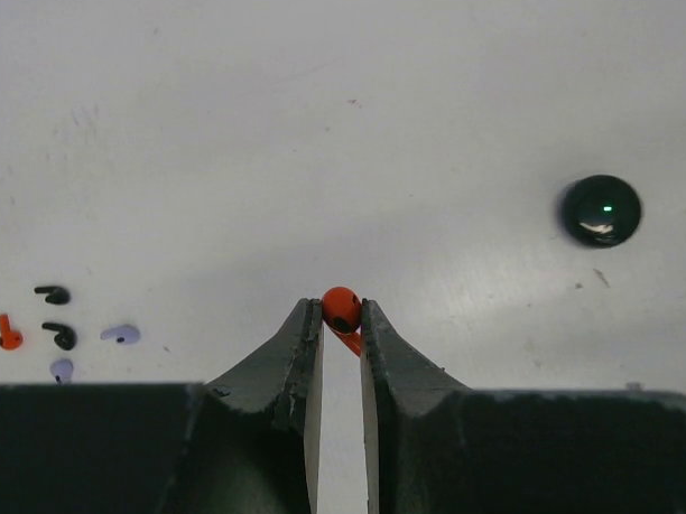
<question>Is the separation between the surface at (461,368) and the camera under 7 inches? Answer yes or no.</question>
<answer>No.</answer>
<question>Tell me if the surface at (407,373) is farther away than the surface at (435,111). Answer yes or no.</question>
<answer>No.</answer>
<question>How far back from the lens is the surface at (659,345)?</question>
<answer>11.4 inches.</answer>
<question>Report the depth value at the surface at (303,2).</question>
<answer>13.4 inches.</answer>
